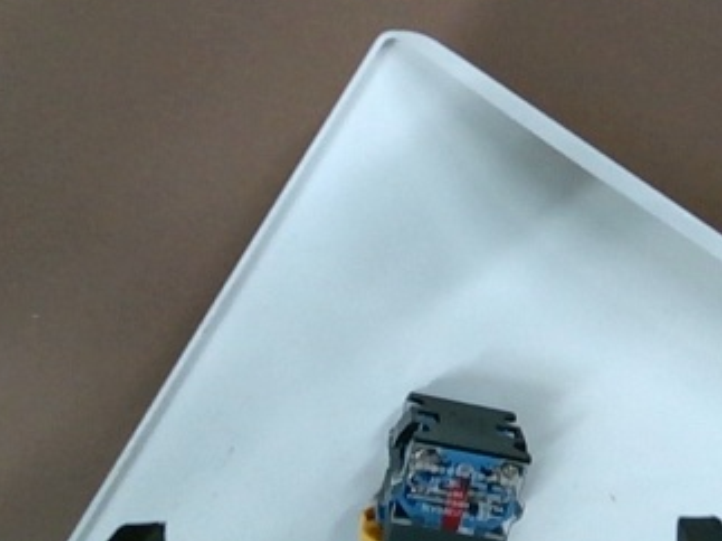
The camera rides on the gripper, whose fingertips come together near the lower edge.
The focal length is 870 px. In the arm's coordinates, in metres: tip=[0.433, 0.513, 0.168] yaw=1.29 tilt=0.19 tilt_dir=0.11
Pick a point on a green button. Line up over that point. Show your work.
Green button: at (443, 519)
Going straight down, the gripper lands at: (415, 343)
Gap right in the image ≈ 0.006 m
Gap up in the image ≈ -0.038 m
Image right, in the arm's axes = (cos(yaw), sin(yaw)) = (cos(1.29), sin(1.29)) = (0.277, 0.961)
Image up, in the arm's axes = (-sin(yaw), cos(yaw)) = (-0.961, 0.277)
Move = gap right × image right + gap up × image up = 0.006 × (0.277, 0.961) + (-0.038) × (-0.961, 0.277) = (0.038, -0.005) m
Goal = tip + move = (0.433, 0.513) + (0.038, -0.005) = (0.471, 0.508) m
Distance to move = √(0.038² + (-0.005)²) = 0.038 m
Lined up before the move (within 0.02 m)? 0.038 ≥ 0.02, so no
